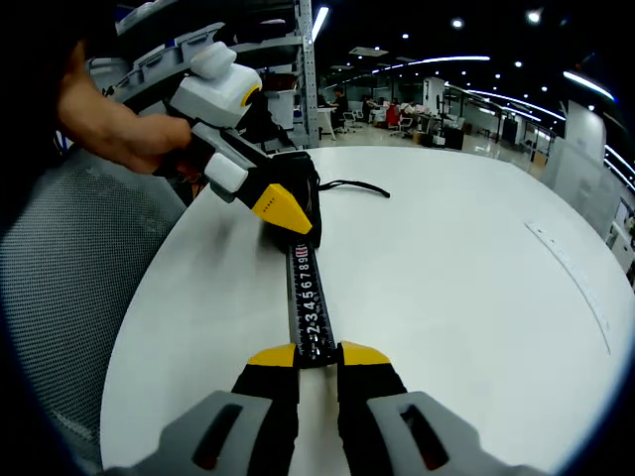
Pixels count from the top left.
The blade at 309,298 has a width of 1 in.
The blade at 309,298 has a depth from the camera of 6 in.
